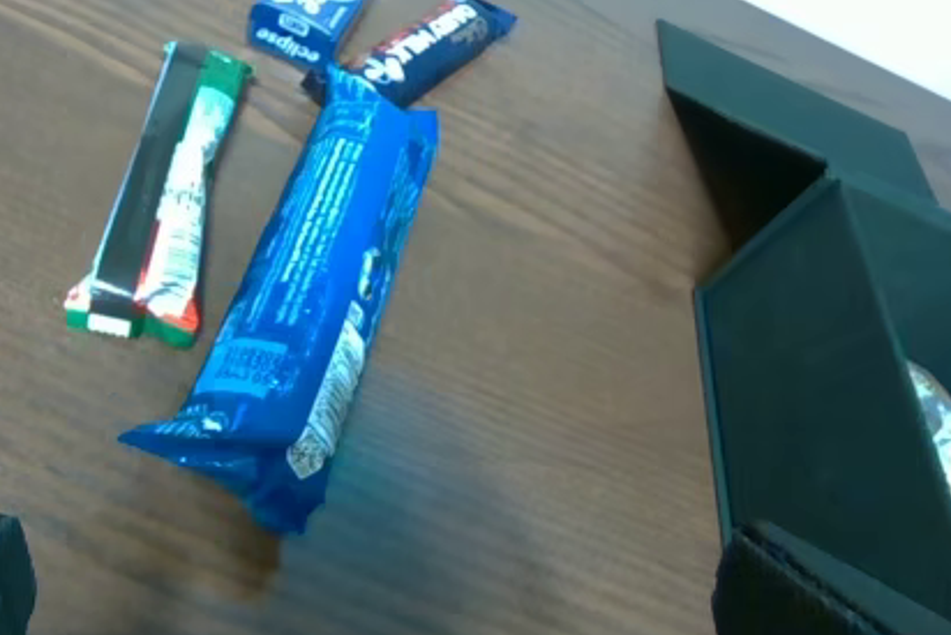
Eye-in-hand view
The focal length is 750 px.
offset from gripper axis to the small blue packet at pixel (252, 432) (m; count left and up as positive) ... [+0.028, -0.041]
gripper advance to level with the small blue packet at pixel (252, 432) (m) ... 0.081
